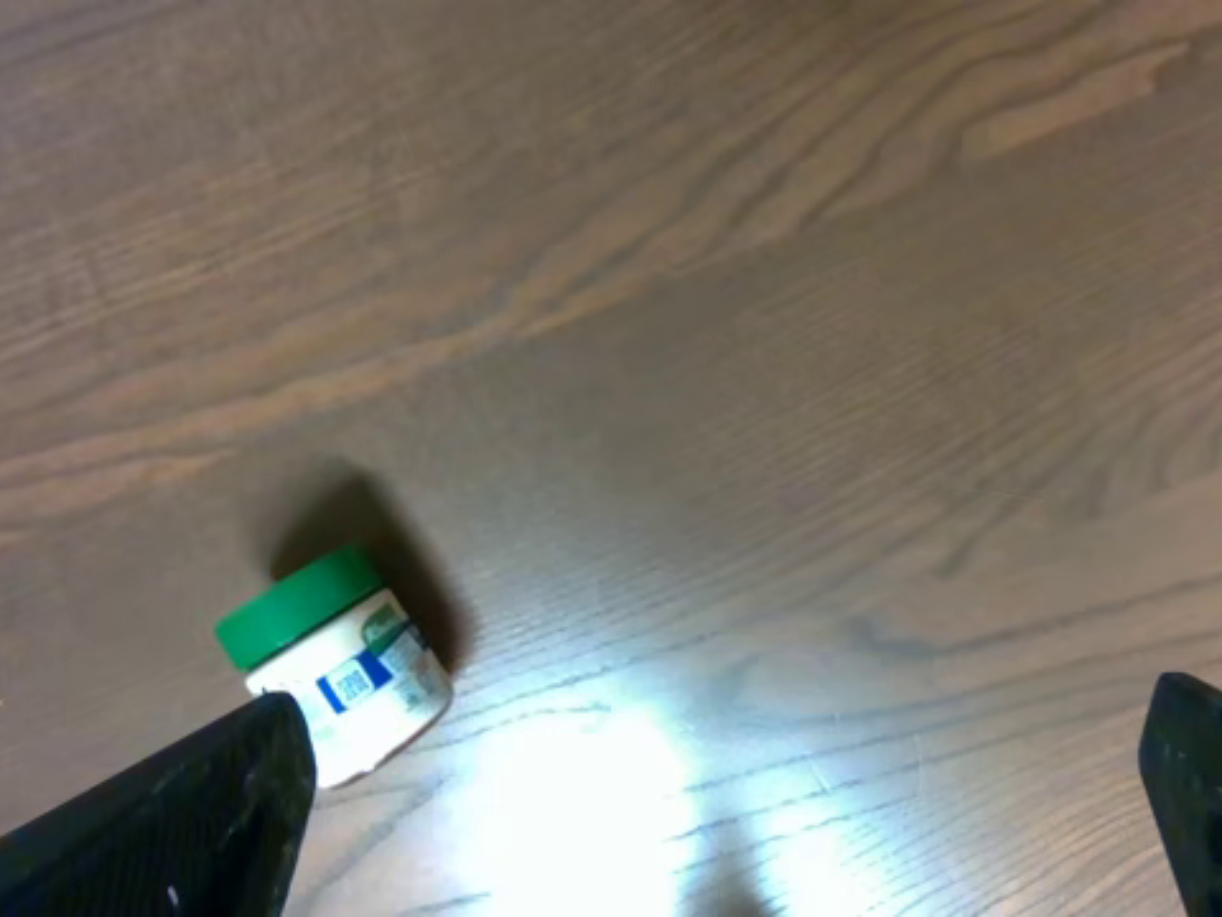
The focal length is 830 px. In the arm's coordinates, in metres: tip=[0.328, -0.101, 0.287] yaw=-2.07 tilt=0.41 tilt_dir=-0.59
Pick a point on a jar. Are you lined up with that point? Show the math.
Jar: pixel (324, 645)
Going straight down, the gripper lands at: (689, 515)
Gap right in the image ~ -0.142 m
Gap up in the image ~ -0.046 m
Image right, in the arm's axes = (cos(yaw), sin(yaw)) = (cos(-2.07), sin(-2.07)) = (-0.479, -0.878)
Image up, in the arm's axes = (-sin(yaw), cos(yaw)) = (0.878, -0.479)
Move = gap right * image right + gap up * image up = -0.142 * (-0.479, -0.878) + (-0.046) * (0.878, -0.479) = (0.028, 0.147) m
Goal = tip + move = (0.328, -0.101) + (0.028, 0.147) = (0.356, 0.046) m
Length of the move = sqrt(0.028**2 + 0.147**2) = 0.150 m
Lined up (within 0.02 m)? 0.150 >= 0.02, so no
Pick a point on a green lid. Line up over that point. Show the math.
Green lid: pixel (337, 582)
Going straight down, the gripper lands at: (689, 515)
Gap right in the image ~ -0.145 m
Gap up in the image ~ -0.024 m
Image right, in the arm's axes = (cos(yaw), sin(yaw)) = (cos(-2.07), sin(-2.07)) = (-0.479, -0.878)
Image up, in the arm's axes = (-sin(yaw), cos(yaw)) = (0.878, -0.479)
Move = gap right * image right + gap up * image up = -0.145 * (-0.479, -0.878) + (-0.024) * (0.878, -0.479) = (0.048, 0.139) m
Goal = tip + move = (0.328, -0.101) + (0.048, 0.139) = (0.376, 0.038) m
Length of the move = sqrt(0.048**2 + 0.139**2) = 0.147 m
Lined up to begin with (within 0.02 m)? 0.147 >= 0.02, so no
